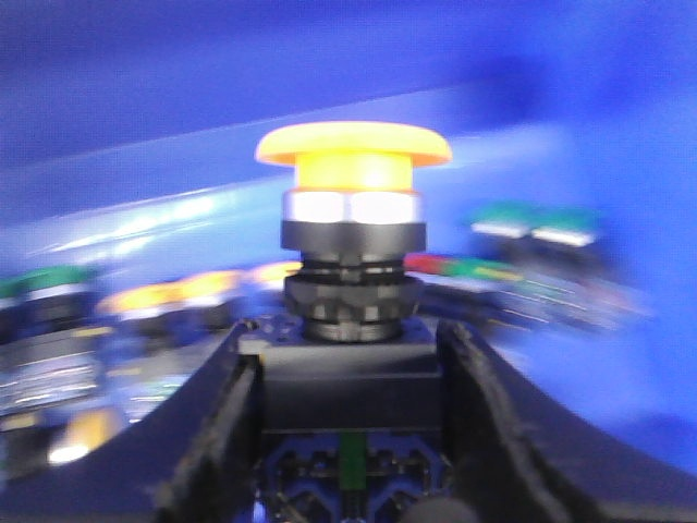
The yellow cap at (334, 155) — how wide is it in reality, in centimetres?
=> 1.2 cm.
How long is the yellow cap at (334, 155), in centimetres?
=> 3.6 cm.
